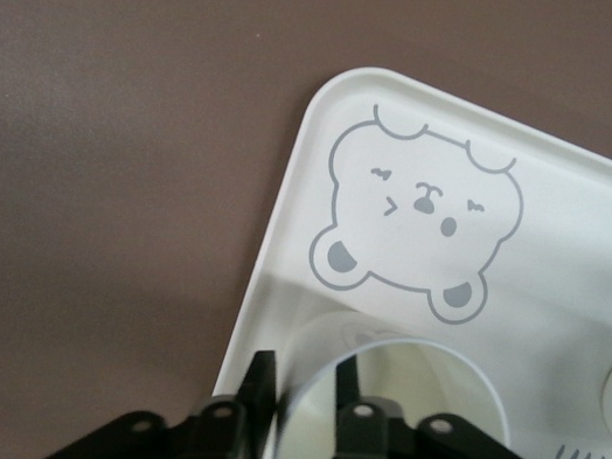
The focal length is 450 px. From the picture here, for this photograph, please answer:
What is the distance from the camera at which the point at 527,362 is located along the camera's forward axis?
22.8 cm

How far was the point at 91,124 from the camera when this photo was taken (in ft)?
0.667

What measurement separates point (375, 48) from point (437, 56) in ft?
0.103

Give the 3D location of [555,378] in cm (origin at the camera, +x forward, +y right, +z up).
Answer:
(23.0, 13.1, -7.9)

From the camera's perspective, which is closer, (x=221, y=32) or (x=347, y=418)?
(x=347, y=418)

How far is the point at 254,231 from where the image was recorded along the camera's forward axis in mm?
213

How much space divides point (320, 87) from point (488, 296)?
0.132 metres

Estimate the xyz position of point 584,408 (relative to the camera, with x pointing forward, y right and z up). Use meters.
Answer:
(0.233, 0.149, -0.096)

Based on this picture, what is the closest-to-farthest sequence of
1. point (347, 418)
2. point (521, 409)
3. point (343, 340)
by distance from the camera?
point (347, 418) < point (343, 340) < point (521, 409)

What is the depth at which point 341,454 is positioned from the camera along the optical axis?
0.311ft

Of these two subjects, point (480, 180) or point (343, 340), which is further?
point (480, 180)

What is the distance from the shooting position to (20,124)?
201mm

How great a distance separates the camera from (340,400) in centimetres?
13.1

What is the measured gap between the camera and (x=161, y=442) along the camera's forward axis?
0.376 ft

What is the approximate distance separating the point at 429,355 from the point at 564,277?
97 mm

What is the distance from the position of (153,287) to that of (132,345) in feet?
0.090

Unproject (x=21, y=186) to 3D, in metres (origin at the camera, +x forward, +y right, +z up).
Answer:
(0.202, -0.123, 0.019)

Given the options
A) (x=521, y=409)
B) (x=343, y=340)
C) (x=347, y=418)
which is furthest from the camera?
(x=521, y=409)

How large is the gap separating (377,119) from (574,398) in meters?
0.180

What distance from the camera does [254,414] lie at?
0.438 feet

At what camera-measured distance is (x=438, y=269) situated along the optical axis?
0.219 meters

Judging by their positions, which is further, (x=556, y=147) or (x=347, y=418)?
(x=556, y=147)

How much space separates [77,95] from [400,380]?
0.622ft
